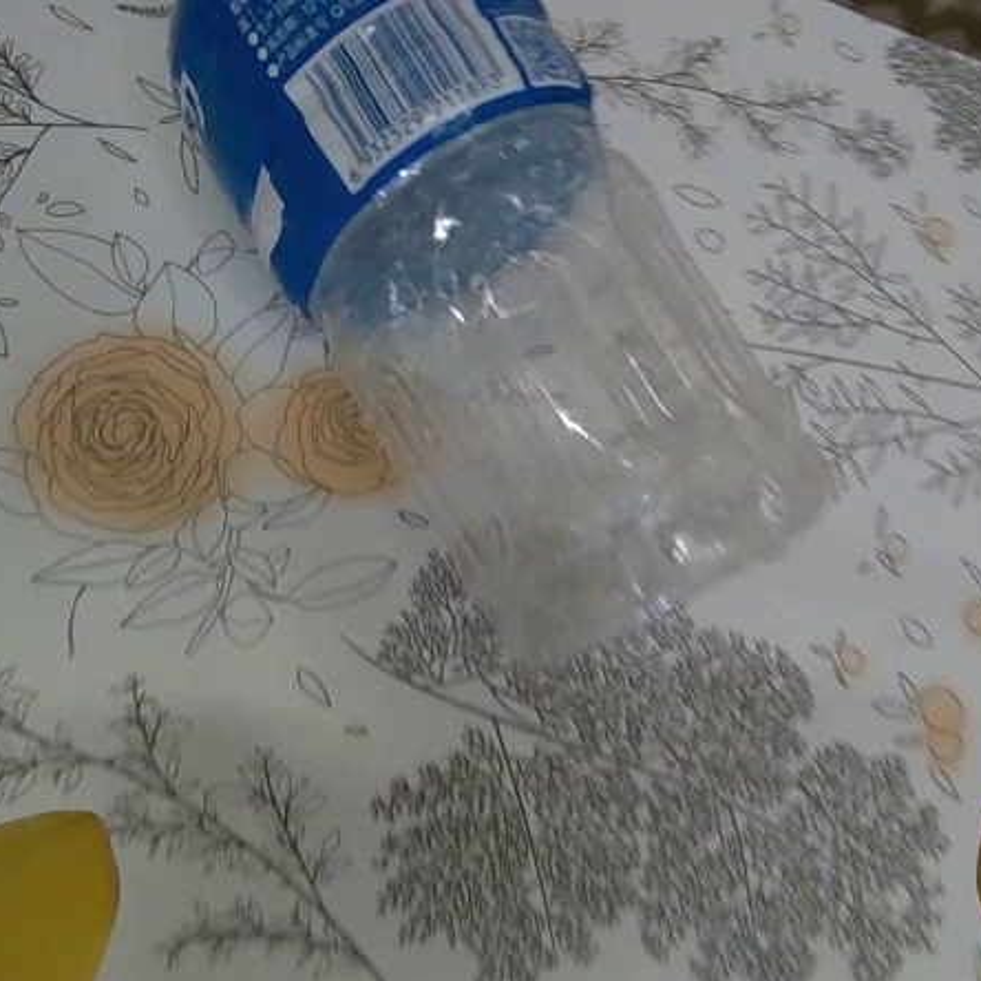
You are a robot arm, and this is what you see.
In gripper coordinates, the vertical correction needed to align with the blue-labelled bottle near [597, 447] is 2.7 centimeters up.
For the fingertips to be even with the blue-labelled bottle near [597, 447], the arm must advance 5.2 centimeters.
